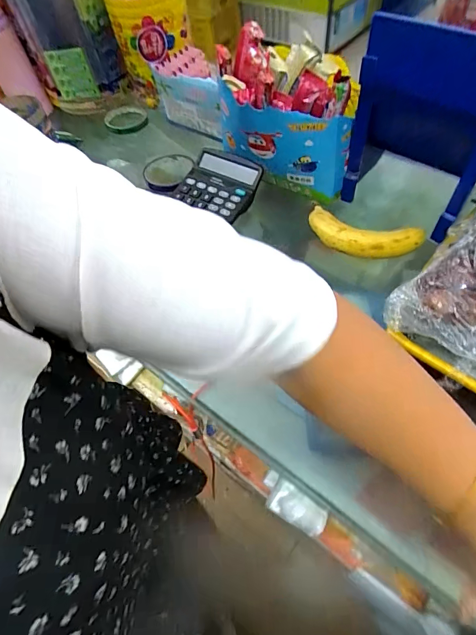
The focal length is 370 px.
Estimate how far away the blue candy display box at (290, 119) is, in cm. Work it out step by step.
Opposite edges: (218, 81), (351, 134)
Real size ≈ 19.9 cm
Apparent size = √((351 - 218)² + (134 - 81)²) = 143 px
Distance = focal length · real size / apparent size = 370 · 19.9 / 143 = 51.5 cm
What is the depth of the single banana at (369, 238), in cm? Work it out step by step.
Opposite edges: (308, 219), (422, 244)
Real size ≈ 15.6 cm
Apparent size = √((422 - 308)² + (244 - 219)²) = 117 px
Distance = focal length · real size / apparent size = 370 · 15.6 / 117 = 49.3 cm
